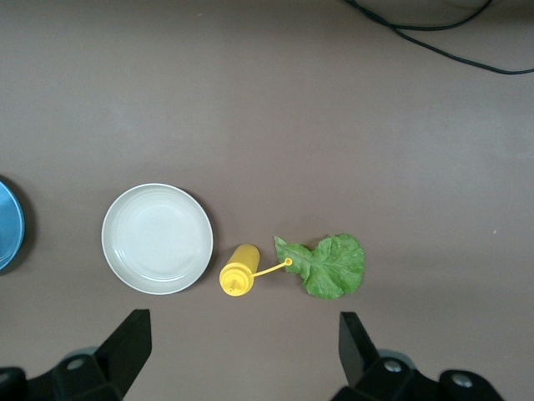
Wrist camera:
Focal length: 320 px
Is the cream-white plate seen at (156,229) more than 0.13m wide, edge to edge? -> Yes.
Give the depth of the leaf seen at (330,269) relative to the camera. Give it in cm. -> 56.9cm.
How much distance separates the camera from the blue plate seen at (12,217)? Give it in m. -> 0.581m.
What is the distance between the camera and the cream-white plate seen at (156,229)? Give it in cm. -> 58.2cm.
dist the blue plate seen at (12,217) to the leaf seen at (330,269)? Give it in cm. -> 58.3cm.
